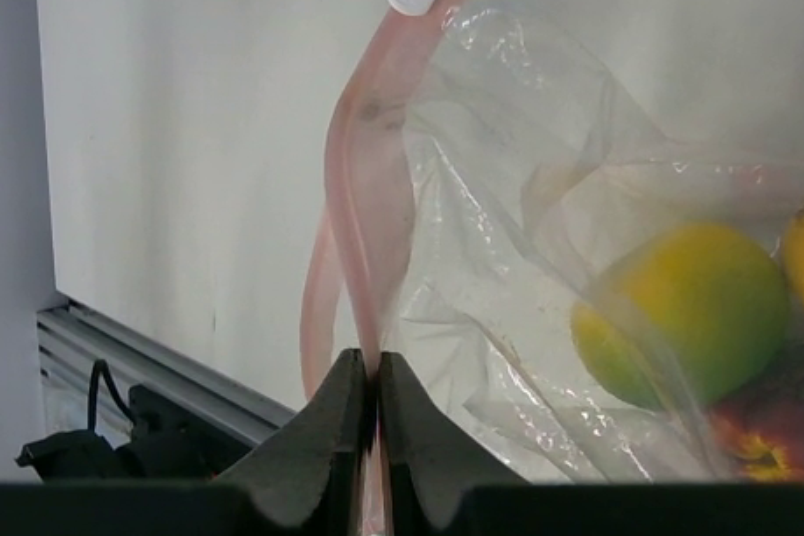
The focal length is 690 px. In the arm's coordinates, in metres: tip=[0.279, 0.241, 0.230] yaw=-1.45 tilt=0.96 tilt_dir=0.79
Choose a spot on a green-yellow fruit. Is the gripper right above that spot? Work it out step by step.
Green-yellow fruit: pixel (708, 289)
Where the gripper would land: (651, 268)
Offset right in the image ≈ 0.021 m
Offset up in the image ≈ -0.007 m
Image right, in the arm's axes = (cos(yaw), sin(yaw)) = (cos(-1.45), sin(-1.45)) = (0.121, -0.993)
Image up, in the arm's axes = (-sin(yaw), cos(yaw)) = (0.993, 0.121)
Move = offset right * image right + offset up * image up = 0.021 * (0.121, -0.993) + (-0.007) * (0.993, 0.121) = (-0.004, -0.022) m
New position = tip + move = (0.279, 0.241) + (-0.004, -0.022) = (0.275, 0.219) m
Length of the move = sqrt((-0.004)^2 + (-0.022)^2) = 0.022 m
Lined up (within 0.02 m)? 0.022 >= 0.02, so no
